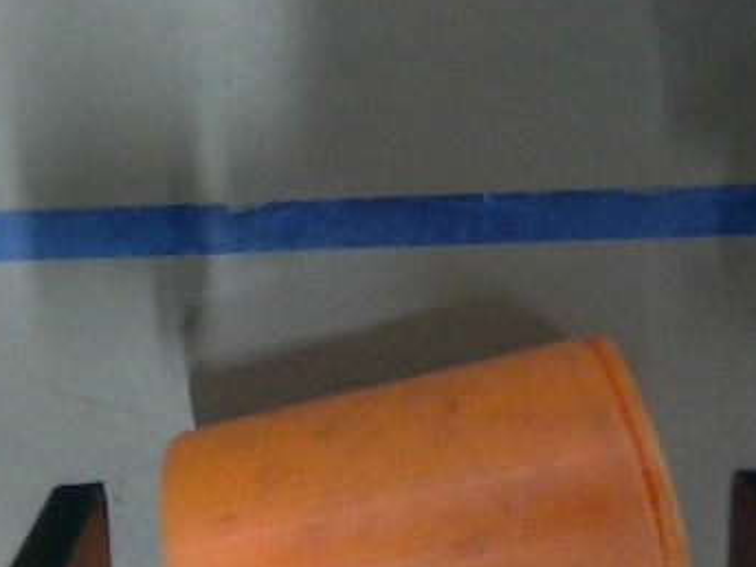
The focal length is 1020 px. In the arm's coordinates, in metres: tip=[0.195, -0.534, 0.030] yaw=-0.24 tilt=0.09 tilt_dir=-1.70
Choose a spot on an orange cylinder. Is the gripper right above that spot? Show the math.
Orange cylinder: at (473, 506)
Spot straight below the gripper: (410, 501)
Error right in the image ≈ 0.010 m
Error up in the image ≈ 0.000 m
Image right, in the arm's axes = (cos(yaw), sin(yaw)) = (cos(-0.24), sin(-0.24)) = (0.971, -0.238)
Image up, in the arm's axes = (-sin(yaw), cos(yaw)) = (0.238, 0.971)
Move = error right × image right + error up × image up = 0.010 × (0.971, -0.238) + 0.000 × (0.238, 0.971) = (0.010, -0.002) m
Target = tip + move = (0.195, -0.534) + (0.010, -0.002) = (0.205, -0.536) m
Distance to move = √(0.010² + (-0.002)²) = 0.010 m
Lined up (within 0.02 m)? 0.010 < 0.02, so yes
